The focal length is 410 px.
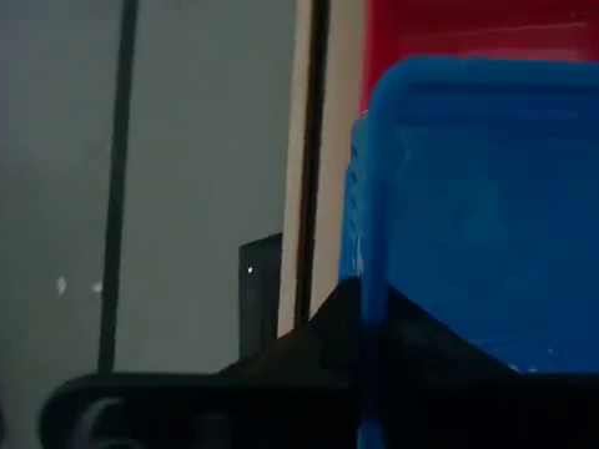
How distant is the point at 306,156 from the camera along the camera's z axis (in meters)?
0.35

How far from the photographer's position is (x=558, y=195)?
0.16 meters

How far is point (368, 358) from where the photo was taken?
8.5 centimetres

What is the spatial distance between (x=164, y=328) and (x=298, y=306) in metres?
1.23

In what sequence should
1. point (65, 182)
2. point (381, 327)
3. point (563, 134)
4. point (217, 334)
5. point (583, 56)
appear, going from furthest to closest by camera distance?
1. point (65, 182)
2. point (217, 334)
3. point (583, 56)
4. point (563, 134)
5. point (381, 327)

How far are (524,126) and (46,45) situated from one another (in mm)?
1935

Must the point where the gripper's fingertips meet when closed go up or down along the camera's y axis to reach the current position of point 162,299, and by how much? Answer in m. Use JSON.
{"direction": "down", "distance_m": 0.244}

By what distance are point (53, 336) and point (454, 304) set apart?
1.76 metres

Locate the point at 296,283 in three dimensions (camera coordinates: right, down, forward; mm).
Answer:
(-2, 50, 339)

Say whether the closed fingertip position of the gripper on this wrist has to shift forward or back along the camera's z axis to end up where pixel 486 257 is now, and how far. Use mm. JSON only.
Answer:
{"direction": "forward", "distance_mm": 59}

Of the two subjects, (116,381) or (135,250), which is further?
(135,250)

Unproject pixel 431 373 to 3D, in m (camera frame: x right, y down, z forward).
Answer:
(0.019, 0.022, 0.058)

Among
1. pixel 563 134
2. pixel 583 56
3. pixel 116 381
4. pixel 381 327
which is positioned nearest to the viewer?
pixel 116 381

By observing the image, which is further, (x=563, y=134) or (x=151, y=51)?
(x=151, y=51)

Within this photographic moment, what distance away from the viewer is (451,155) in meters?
0.16

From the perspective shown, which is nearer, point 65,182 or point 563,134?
point 563,134

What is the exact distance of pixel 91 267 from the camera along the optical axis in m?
1.53

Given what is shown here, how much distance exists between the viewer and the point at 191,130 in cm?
143.5

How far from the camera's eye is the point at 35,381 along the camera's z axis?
1607 mm

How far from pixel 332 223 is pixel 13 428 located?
75.25 inches

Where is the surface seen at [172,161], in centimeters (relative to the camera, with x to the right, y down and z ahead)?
(-44.0, -22.0, 145.5)

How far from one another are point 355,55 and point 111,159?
1391 millimetres

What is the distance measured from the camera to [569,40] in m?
0.26

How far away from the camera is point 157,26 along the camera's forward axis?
1.50m

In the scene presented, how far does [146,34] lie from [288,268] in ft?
4.85

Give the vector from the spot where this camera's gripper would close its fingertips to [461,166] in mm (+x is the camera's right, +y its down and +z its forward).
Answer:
(48, -44, 53)

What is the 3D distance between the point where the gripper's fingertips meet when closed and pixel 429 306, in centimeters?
7.7
